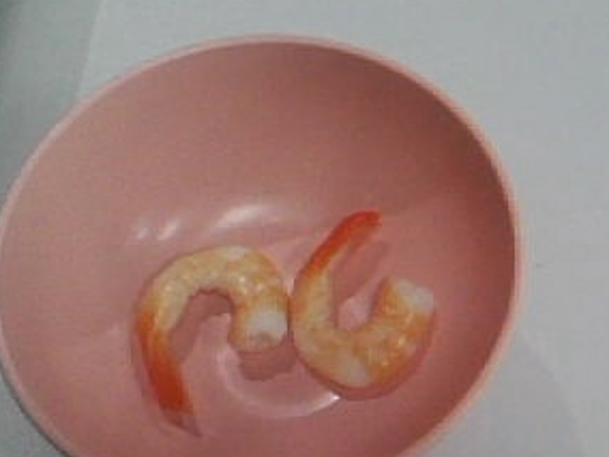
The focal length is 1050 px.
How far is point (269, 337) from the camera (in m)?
0.31
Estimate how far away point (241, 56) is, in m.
0.30
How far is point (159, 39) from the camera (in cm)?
37.4
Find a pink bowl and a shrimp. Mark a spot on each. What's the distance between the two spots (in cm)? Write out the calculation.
Pink bowl: at (243, 140), depth ≈ 31.4 cm
Shrimp: at (352, 359), depth ≈ 30.4 cm
Difference in the image plane ≈ 7.2 cm
Depth difference = 31.4 - 30.4 = 1.0 cm
Total distance = √(difference in the image plane² + depth difference²) = √(7.2² + 1.0²) = 7.3 cm
